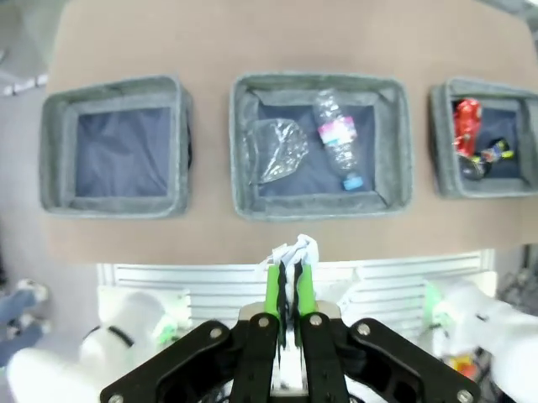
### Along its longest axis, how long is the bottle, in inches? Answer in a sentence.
The overall length of the bottle works out to 7 inches.

